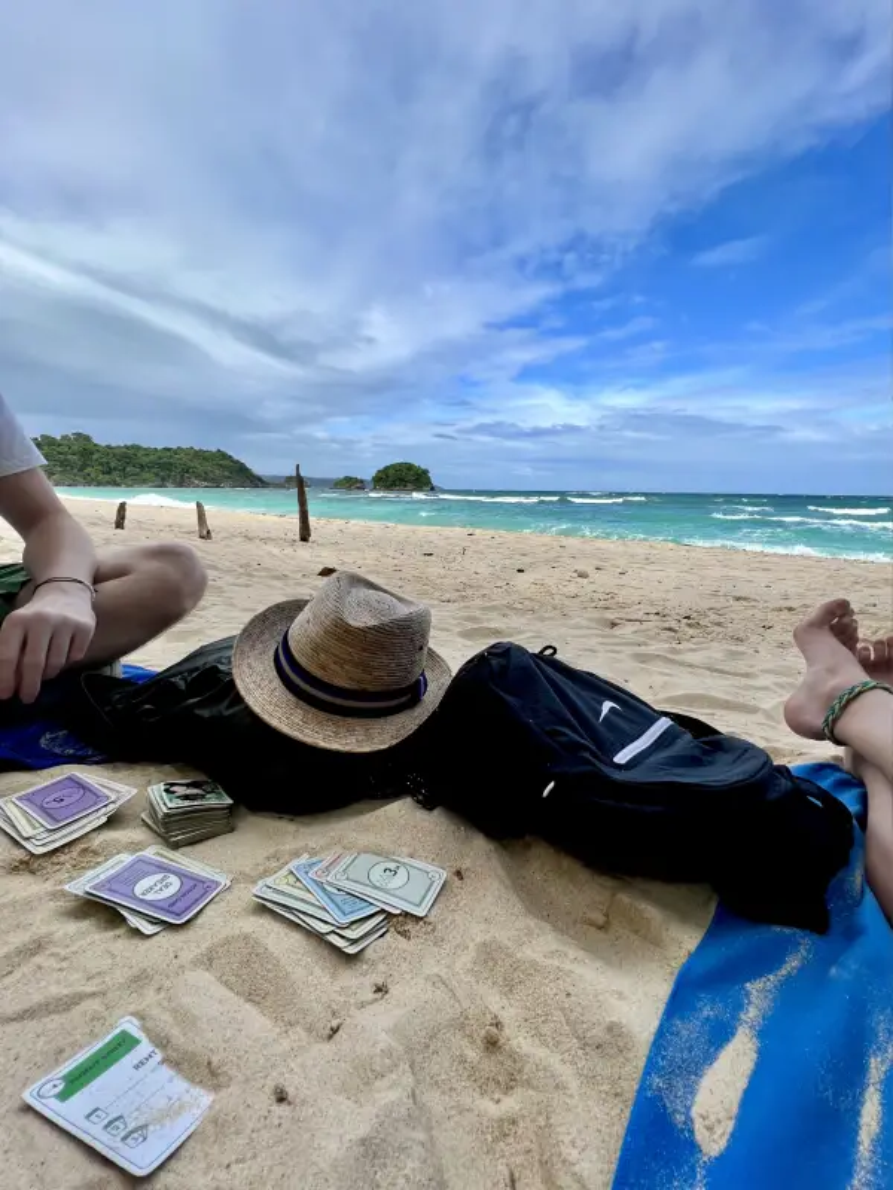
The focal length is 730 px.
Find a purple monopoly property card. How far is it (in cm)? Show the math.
Position in the image: (157, 888)
Endpoints: (87, 885), (215, 894)
Span in pixels = √((215 − 87)² + (894 − 885)²) = 128 px
Real span ≈ 7.9 cm
Distance = focal length × real span / span in pixels = 730 × 7.9 / 128 = 45.1 cm
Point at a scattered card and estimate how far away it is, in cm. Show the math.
Position in the image: (122, 1100)
Endpoints: (45, 1076), (198, 1123)
Span in pixels = √((198 − 45)² + (1123 − 1076)²) = 160 px
Real span ≈ 7.3 cm
Distance = focal length × real span / span in pixels = 730 × 7.3 / 160 = 33.3 cm
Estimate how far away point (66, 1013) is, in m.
0.37
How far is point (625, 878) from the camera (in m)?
0.50
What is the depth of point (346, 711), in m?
0.55
